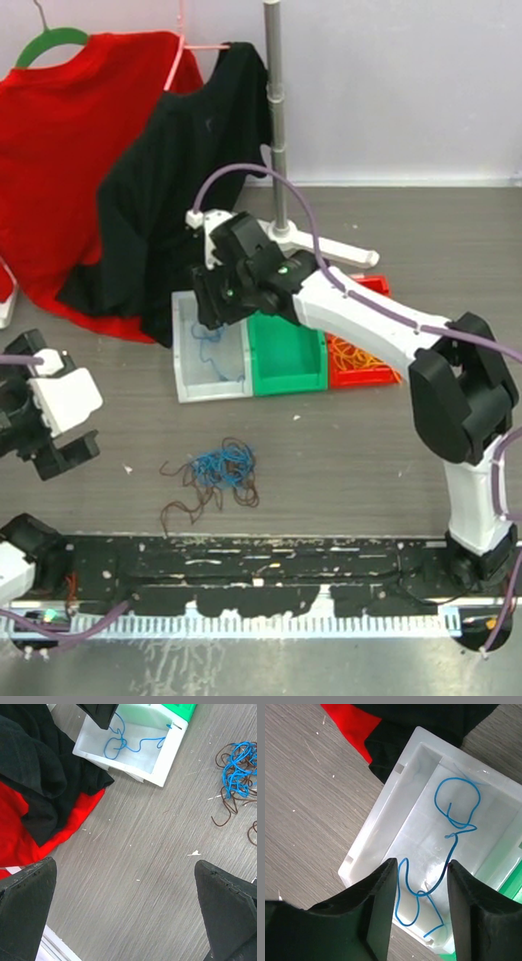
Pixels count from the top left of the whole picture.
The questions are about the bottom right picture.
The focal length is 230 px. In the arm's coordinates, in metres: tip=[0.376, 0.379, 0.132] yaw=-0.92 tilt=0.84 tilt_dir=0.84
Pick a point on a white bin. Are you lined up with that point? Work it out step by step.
White bin: pixel (386, 808)
Where the gripper would land if lowered vertically: (443, 846)
Gap right in the image ≈ -0.037 m
Gap up in the image ≈ 0.038 m
Image right, in the arm's axes = (cos(yaw), sin(yaw)) = (cos(-0.92), sin(-0.92)) = (0.606, -0.796)
Image up, in the arm's axes = (-sin(yaw), cos(yaw)) = (0.796, 0.606)
Move = gap right · image right + gap up · image up = -0.037 · (0.606, -0.796) + 0.038 · (0.796, 0.606) = (0.008, 0.052) m
Goal = tip + move = (0.376, 0.379) + (0.008, 0.052) = (0.384, 0.431) m
Length of the move = √(0.008² + 0.052²) = 0.053 m
Lined up (within 0.02 m)? 0.053 ≥ 0.02, so no
